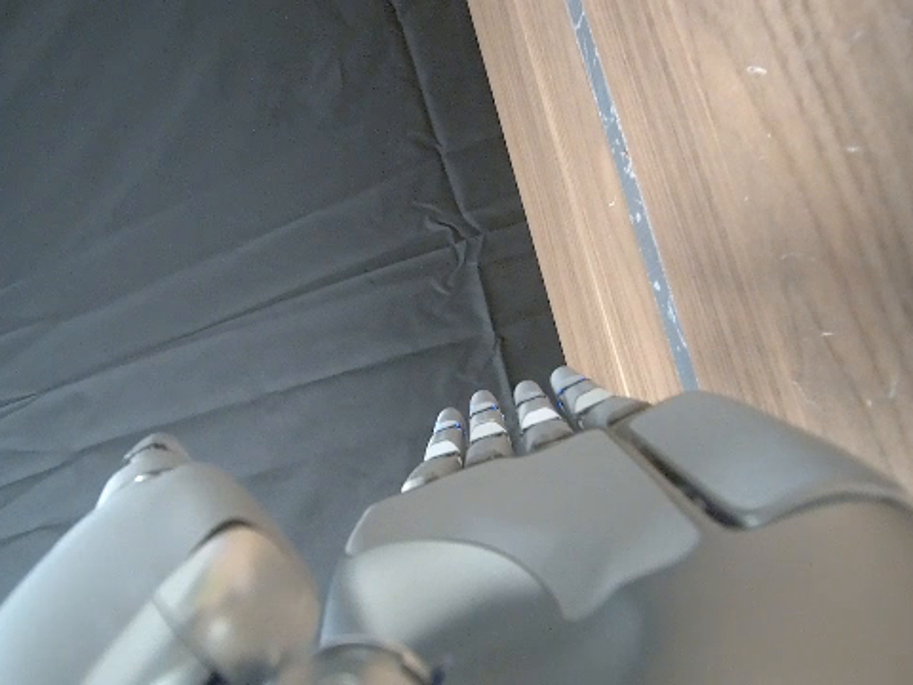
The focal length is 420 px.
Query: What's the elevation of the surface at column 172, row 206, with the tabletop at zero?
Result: 0.446 m.
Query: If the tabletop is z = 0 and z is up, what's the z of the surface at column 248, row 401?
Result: 0.384 m.
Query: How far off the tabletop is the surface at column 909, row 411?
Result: 0.000 m.
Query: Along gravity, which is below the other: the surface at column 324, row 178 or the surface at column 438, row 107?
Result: The surface at column 438, row 107.
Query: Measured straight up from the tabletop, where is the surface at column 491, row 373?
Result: 0.086 m.
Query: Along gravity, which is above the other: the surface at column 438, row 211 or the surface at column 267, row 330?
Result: The surface at column 267, row 330.
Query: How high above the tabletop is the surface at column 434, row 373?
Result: 0.150 m.
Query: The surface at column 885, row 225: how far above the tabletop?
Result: 0.000 m.
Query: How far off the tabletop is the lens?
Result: 0.114 m.
